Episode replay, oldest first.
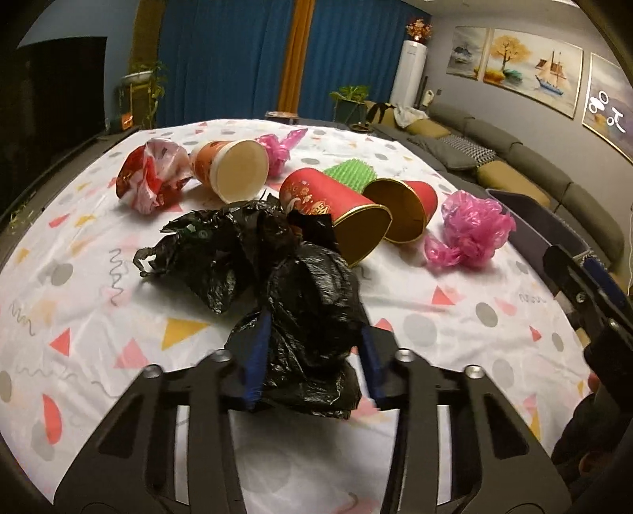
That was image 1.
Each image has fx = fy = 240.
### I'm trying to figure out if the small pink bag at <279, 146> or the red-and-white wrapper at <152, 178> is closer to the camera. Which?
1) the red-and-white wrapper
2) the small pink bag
1

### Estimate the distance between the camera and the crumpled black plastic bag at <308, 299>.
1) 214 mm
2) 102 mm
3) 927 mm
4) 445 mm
2

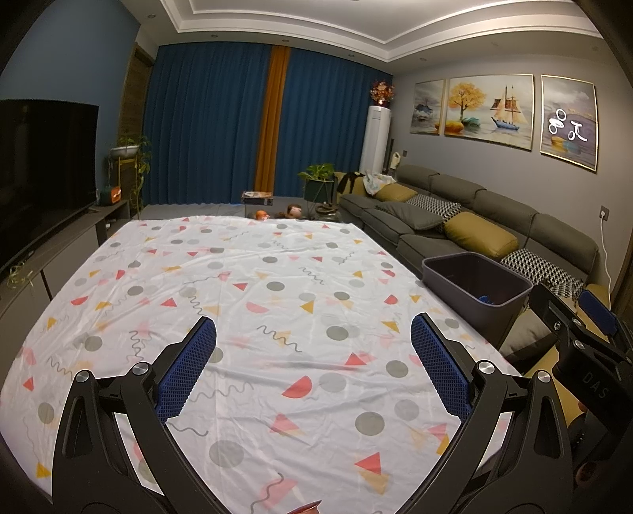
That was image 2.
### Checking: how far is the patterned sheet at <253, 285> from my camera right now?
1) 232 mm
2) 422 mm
2

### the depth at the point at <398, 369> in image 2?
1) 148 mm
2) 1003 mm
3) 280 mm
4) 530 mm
3

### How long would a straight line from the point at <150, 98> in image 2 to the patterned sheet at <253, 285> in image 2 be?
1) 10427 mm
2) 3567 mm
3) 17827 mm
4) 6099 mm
2

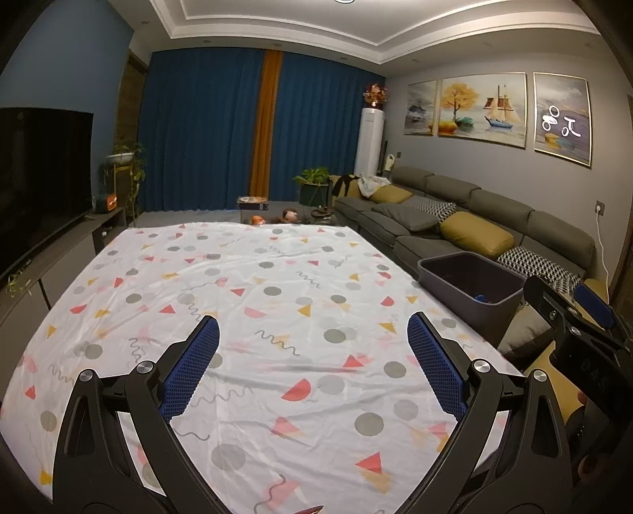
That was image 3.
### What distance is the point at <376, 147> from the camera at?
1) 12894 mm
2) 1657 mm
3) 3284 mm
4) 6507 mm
3

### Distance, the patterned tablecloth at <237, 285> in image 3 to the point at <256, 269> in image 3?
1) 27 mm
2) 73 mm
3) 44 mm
2

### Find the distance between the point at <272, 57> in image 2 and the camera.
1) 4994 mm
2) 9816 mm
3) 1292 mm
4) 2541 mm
4

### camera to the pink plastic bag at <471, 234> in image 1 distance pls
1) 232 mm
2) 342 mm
1

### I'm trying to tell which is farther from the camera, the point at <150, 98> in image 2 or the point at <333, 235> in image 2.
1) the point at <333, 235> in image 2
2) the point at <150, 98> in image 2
2

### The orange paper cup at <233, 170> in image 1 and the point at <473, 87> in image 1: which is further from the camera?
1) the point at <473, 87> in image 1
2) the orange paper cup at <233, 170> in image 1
1

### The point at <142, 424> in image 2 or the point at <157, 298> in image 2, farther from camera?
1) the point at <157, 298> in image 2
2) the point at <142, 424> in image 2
1

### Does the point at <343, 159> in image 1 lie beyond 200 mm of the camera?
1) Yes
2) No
1

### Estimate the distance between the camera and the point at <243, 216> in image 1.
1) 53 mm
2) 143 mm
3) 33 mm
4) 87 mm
2

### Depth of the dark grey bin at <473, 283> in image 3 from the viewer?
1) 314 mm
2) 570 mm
2

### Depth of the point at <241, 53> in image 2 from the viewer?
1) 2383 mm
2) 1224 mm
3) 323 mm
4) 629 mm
1

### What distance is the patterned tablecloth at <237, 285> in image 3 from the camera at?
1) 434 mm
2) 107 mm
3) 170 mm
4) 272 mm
1

